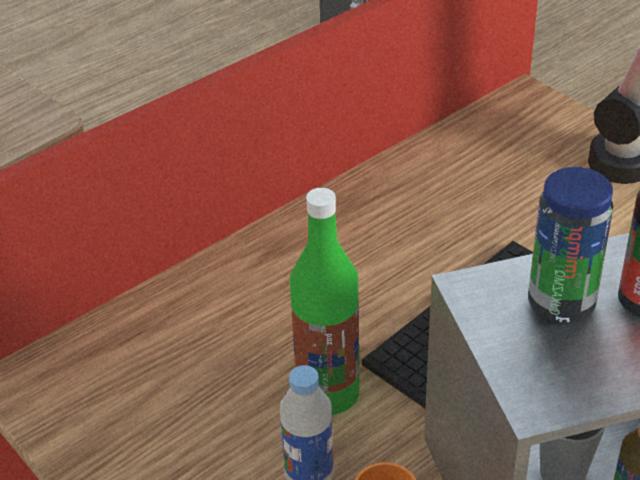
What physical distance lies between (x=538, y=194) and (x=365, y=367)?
420 mm

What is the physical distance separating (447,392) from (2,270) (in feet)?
1.821

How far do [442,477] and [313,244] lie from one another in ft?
0.998

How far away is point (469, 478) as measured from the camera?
1184 millimetres

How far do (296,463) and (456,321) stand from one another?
0.266m

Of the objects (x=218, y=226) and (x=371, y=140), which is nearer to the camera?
(x=218, y=226)

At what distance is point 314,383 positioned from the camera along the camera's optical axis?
1.193m

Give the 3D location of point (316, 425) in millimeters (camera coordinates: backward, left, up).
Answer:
(-1214, 4, -195)

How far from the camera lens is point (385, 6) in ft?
5.228

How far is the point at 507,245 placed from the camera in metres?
1.563

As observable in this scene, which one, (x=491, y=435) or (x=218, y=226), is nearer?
(x=491, y=435)

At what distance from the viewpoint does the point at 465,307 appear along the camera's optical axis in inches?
44.56

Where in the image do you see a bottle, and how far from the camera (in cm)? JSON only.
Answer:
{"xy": [326, 306], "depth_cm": 124.9}

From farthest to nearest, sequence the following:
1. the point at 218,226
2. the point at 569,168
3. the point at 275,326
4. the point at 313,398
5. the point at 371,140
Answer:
the point at 371,140 → the point at 218,226 → the point at 275,326 → the point at 313,398 → the point at 569,168

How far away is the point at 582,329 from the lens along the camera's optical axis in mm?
1105

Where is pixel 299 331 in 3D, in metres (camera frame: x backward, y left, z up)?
(-1.293, 0.023, -0.102)

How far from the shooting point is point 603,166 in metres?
1.670

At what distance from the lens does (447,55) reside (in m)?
1.741
